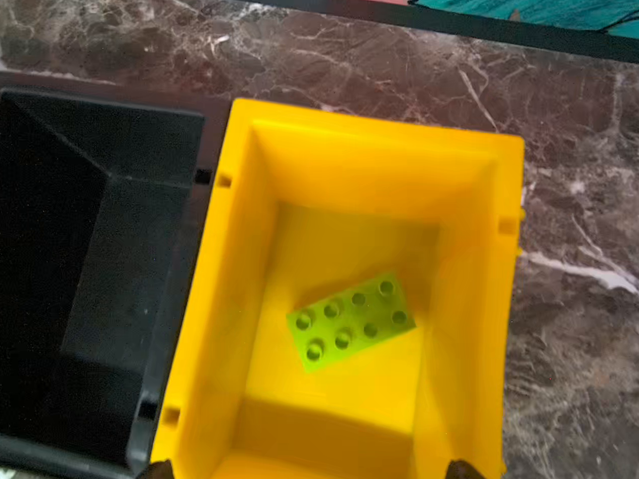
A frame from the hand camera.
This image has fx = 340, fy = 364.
Q1. longest dimension the green brick at x=362, y=315
(Unit: cm)
A1. 6.2

Q2. How far does the green brick at x=362, y=315 lie from the point of view of this shot? (Unit: cm)
A2. 17.9

